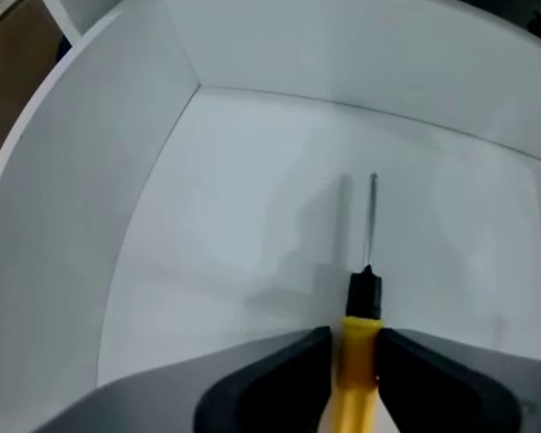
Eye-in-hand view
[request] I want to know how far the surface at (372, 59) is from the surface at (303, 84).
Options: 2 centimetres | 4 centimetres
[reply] 4 centimetres
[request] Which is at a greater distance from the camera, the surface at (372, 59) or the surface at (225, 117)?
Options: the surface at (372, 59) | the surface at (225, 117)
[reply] the surface at (225, 117)
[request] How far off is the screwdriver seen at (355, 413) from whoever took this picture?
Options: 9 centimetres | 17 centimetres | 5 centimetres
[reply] 9 centimetres
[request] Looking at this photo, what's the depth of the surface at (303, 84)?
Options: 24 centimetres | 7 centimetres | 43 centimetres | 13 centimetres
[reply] 13 centimetres
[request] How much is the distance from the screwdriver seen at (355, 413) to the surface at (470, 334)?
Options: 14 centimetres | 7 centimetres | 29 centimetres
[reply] 7 centimetres
